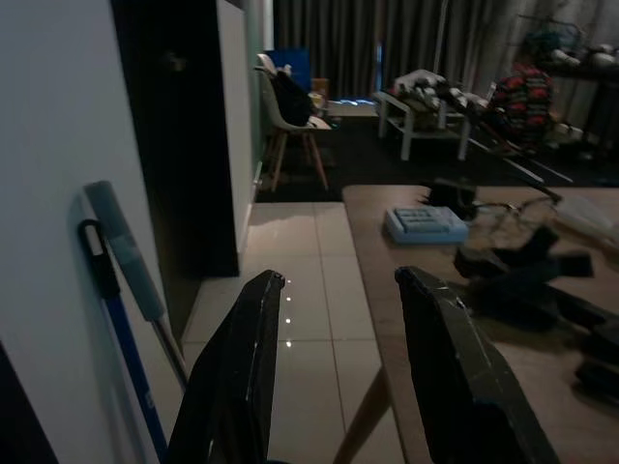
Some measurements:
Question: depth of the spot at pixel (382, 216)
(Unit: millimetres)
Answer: ~549 millimetres

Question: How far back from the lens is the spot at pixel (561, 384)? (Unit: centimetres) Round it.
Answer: ~28 centimetres

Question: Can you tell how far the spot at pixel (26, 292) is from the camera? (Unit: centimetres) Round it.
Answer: ~36 centimetres

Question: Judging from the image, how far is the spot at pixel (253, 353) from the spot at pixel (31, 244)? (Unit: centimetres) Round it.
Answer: ~38 centimetres

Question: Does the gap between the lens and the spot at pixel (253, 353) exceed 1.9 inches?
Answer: yes

